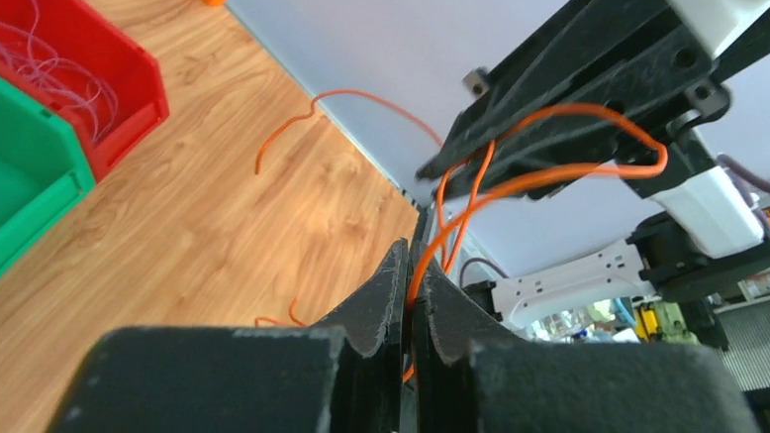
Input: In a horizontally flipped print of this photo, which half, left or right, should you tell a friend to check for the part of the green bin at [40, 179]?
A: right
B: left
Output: A
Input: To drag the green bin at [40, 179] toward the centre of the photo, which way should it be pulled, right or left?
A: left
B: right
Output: B
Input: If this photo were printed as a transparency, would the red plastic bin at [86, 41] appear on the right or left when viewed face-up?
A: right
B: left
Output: B
